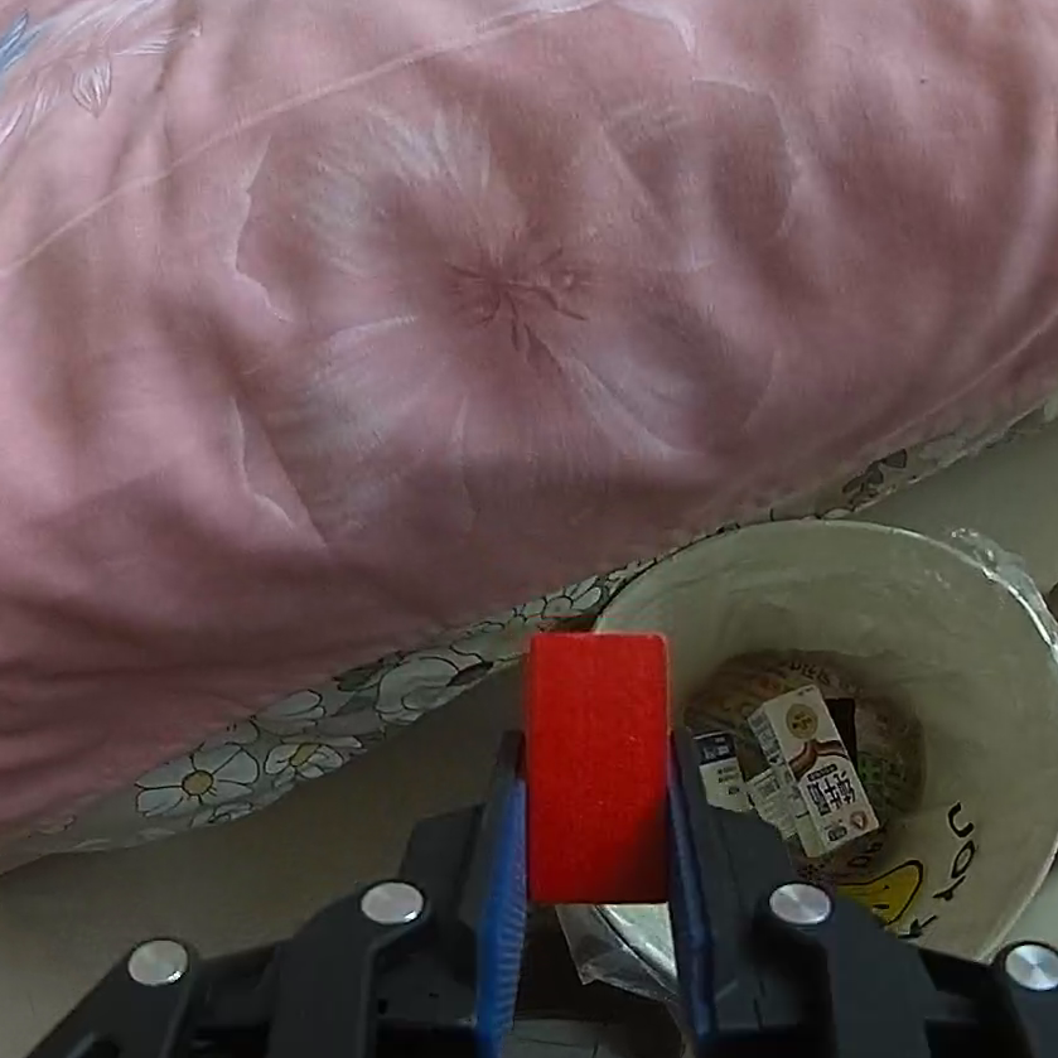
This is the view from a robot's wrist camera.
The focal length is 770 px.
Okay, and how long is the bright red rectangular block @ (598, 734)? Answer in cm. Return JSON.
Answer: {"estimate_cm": 3.9}
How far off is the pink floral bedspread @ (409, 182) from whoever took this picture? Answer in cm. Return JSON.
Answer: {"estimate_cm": 15.7}
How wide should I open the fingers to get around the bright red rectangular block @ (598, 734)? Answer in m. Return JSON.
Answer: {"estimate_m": 0.020}
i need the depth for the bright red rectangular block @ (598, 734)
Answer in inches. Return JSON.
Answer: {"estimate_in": 4.3}
